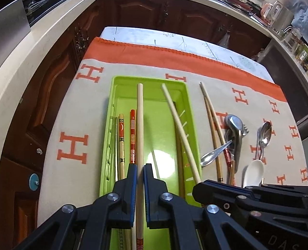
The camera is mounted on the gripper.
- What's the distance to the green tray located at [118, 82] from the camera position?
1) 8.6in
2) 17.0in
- 1
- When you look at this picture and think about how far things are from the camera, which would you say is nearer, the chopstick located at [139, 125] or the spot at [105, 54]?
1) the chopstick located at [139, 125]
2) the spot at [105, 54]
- 1
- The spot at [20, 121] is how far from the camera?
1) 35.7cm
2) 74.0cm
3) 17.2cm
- 3
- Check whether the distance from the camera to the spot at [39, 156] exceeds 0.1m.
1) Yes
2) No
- 1
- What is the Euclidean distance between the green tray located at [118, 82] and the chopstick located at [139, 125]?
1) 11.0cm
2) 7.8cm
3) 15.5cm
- 1
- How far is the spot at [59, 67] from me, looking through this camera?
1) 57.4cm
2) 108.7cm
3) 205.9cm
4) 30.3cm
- 4
